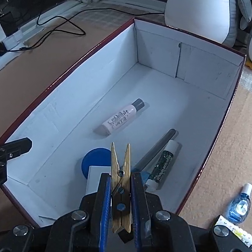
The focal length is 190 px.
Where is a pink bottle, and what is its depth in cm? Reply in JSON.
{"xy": [121, 117], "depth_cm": 27.4}
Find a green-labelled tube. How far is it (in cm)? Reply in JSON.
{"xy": [164, 161], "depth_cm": 23.7}
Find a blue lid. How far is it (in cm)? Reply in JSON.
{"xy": [97, 158], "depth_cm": 24.7}
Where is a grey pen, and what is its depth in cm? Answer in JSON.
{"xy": [155, 147], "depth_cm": 26.2}
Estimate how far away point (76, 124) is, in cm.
29.4
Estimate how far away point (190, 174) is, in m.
0.237
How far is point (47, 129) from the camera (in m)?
0.241
